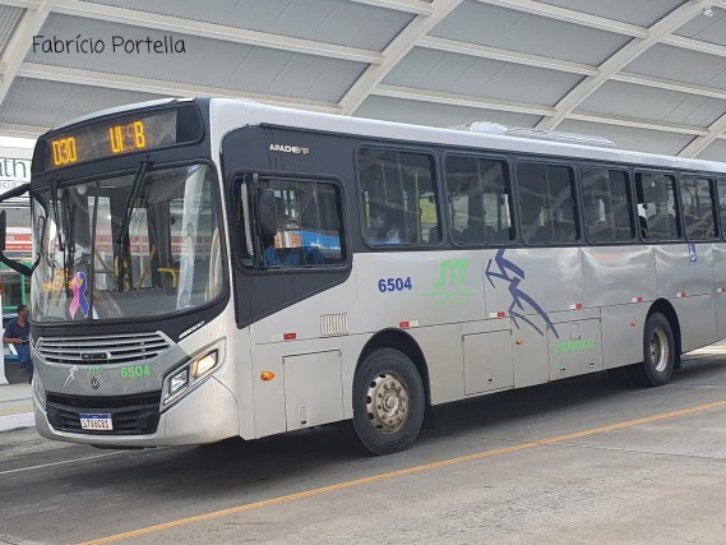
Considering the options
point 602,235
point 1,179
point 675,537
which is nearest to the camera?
point 675,537

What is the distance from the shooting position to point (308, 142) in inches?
362

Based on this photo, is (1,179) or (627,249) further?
(1,179)

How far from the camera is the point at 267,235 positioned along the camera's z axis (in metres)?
8.37

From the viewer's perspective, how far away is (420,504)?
7374 mm

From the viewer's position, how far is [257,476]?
911 cm

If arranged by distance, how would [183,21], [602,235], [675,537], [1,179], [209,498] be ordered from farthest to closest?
[1,179]
[183,21]
[602,235]
[209,498]
[675,537]

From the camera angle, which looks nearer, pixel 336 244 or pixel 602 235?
pixel 336 244

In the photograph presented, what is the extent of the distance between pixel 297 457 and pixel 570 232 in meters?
4.75

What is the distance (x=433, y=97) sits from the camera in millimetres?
23376

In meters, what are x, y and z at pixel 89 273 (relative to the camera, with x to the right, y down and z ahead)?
(-2.38, 0.01, 8.56)

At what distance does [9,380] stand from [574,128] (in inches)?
645

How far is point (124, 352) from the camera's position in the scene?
323 inches

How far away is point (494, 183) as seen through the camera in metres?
11.3

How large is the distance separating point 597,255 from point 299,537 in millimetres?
7419

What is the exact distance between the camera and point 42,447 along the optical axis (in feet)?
40.6

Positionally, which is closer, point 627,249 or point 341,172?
point 341,172

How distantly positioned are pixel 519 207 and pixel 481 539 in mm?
5943

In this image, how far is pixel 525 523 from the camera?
6629 mm

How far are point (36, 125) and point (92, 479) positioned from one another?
11468 mm

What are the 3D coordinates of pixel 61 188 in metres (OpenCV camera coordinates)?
(-2.76, -0.77, 9.02)

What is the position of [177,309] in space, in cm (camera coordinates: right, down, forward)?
(-152, 31, 809)

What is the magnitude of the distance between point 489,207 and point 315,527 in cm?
531
